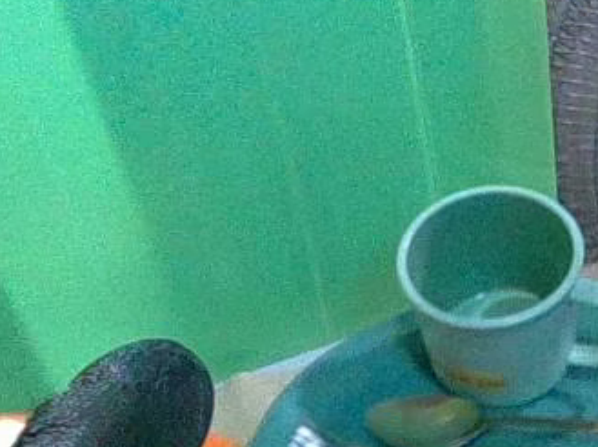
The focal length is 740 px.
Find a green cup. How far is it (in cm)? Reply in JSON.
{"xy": [491, 258], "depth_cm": 35.9}
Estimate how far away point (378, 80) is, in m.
0.40
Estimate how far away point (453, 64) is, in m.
0.40
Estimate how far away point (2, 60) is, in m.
0.34
